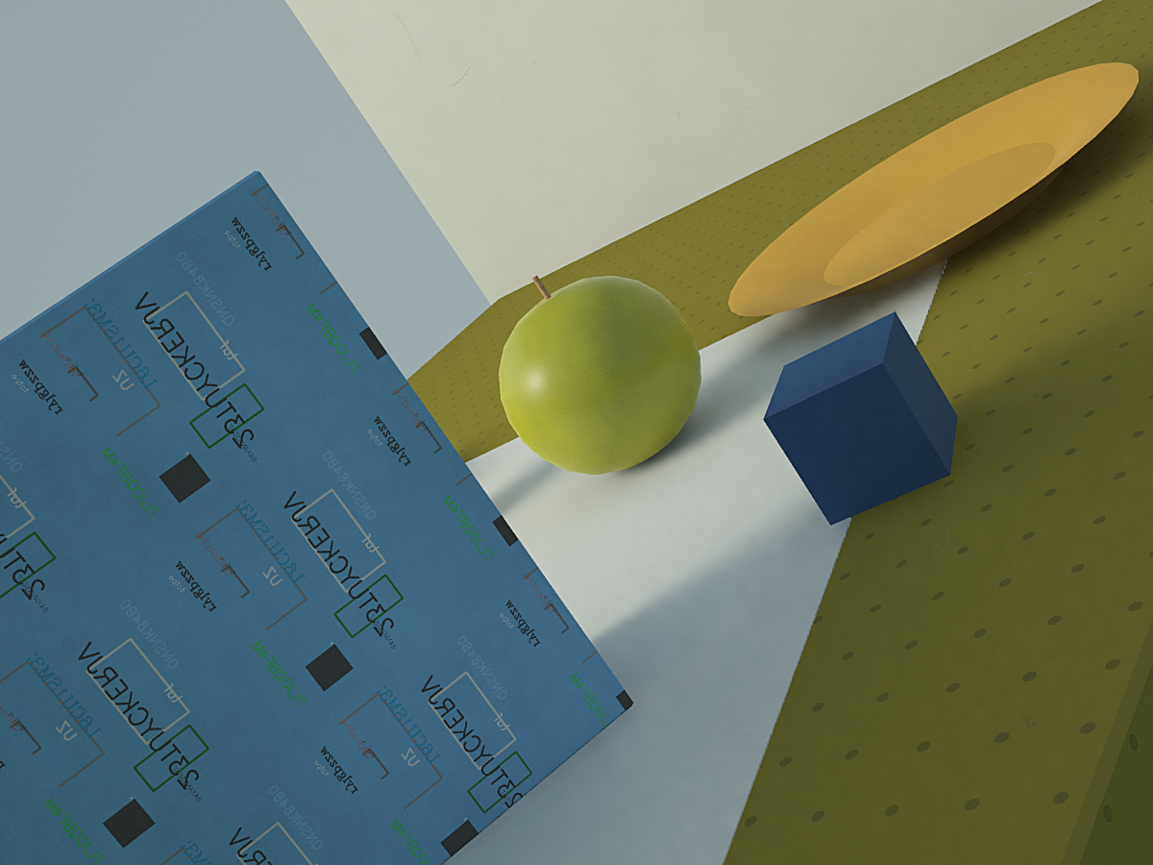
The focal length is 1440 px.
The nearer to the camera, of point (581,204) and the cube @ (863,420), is the cube @ (863,420).
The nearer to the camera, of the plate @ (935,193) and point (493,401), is the plate @ (935,193).
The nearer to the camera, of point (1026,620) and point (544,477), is point (1026,620).
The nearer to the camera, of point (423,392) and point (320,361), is point (320,361).
